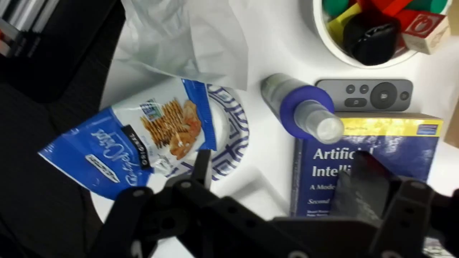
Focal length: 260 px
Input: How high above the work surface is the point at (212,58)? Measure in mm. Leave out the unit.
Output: 52
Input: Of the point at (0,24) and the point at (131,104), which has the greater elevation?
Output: point at (131,104)
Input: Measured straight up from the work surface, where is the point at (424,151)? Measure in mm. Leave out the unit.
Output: 44
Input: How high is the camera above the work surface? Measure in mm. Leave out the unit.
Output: 366
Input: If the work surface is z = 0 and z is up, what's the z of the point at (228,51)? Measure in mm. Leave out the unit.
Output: 41
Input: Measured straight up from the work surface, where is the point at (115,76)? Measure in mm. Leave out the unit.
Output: 0
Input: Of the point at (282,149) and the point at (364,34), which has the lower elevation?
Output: point at (282,149)
